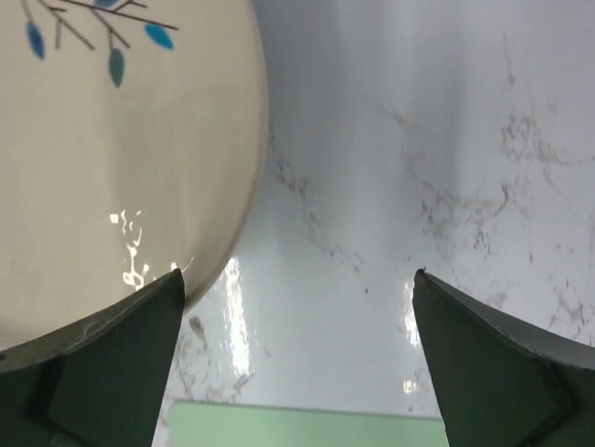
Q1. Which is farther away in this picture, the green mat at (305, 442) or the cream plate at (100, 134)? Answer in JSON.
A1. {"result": "green mat"}

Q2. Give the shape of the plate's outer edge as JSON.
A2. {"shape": "rounded"}

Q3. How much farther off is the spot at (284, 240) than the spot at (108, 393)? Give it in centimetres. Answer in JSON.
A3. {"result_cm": 11.0}

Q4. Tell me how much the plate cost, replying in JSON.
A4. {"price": null, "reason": "can't tell from the photo"}

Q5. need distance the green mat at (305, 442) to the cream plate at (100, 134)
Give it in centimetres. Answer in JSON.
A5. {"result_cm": 19.4}

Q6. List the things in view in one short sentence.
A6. A cream plate with a leafy branch pattern, a marbled surface, a flat green item and two dark gripper fingers are in view.

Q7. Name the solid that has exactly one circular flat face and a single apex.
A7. A cone

